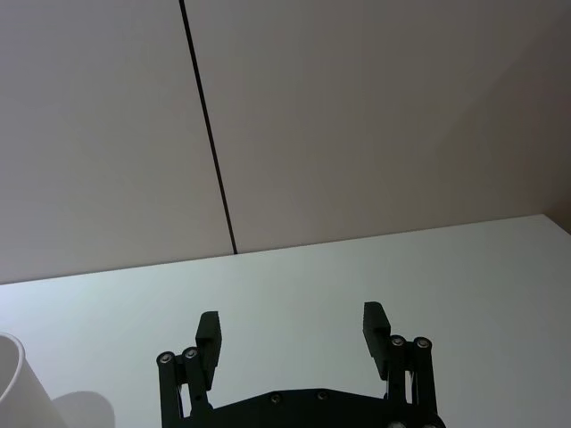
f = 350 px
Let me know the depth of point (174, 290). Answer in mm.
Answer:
Looks like 430 mm.
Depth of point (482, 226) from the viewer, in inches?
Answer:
That's 18.8 in.
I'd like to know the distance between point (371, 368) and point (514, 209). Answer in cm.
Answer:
~31.4 cm
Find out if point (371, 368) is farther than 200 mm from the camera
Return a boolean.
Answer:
true
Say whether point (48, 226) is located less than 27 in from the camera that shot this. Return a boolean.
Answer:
true
